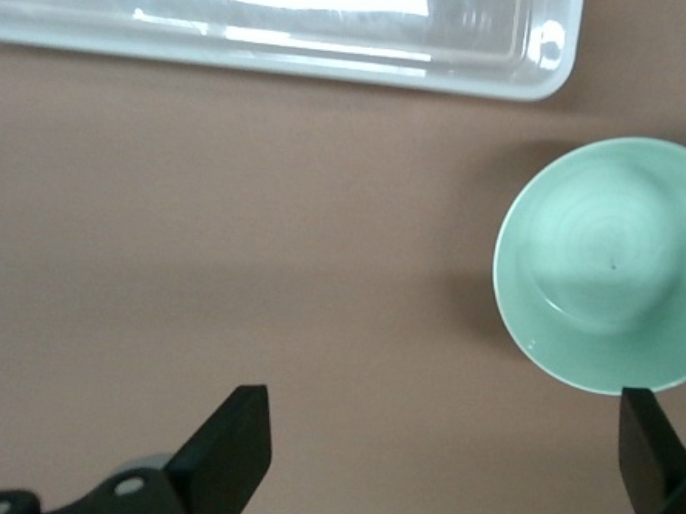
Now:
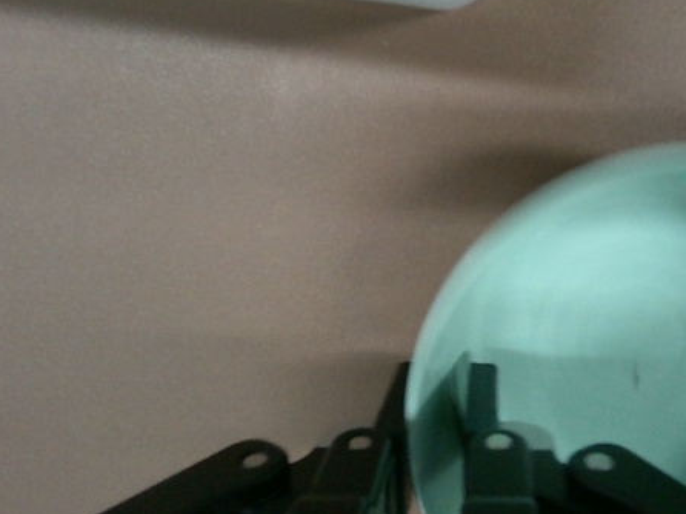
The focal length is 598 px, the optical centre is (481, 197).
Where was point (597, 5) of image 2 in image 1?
[580, 66]
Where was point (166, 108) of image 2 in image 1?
[357, 129]
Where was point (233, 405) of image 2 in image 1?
[390, 291]
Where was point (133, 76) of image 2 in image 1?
[340, 113]
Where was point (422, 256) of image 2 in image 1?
[492, 203]
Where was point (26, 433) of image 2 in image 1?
[278, 310]
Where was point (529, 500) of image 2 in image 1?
on the gripper
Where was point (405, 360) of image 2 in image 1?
[484, 261]
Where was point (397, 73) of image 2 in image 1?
[477, 106]
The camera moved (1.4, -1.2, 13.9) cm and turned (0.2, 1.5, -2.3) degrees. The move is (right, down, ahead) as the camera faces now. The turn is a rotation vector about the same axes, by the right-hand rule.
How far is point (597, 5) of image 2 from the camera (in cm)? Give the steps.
Match in image 1: (580, 66)
Lens distortion: small
Without the rotation = (580, 66) rotated by (-0.2, -1.5, 2.3) degrees = (569, 72)
Shift in y = 72 - 5 = 67 px
Pixels from centre = 72 - 197 = -125 px
Depth = (focal length × move down - pixels from centre × move ahead) / shift = (598 × (-1.2) - (-125) × 13.9) / 67 = (-717.6 - (-1737.5)) / 67 = 1019.9 / 67 = 15.2 cm
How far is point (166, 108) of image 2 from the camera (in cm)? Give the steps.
Match in image 1: (357, 129)
Lens distortion: small
Without the rotation = (357, 129) rotated by (-0.2, -1.5, 2.3) degrees = (343, 125)
Shift in x = 343 - 166 = 177 px
Pixels from centre = 343 - 481 = -138 px
Depth = (focal length × move right - pixels from centre × move ahead) / shift = (598 × 1.4 - (-138) × 13.9) / 177 = (837.2 - (-1918.2)) / 177 = 2755.4 / 177 = 15.6 cm
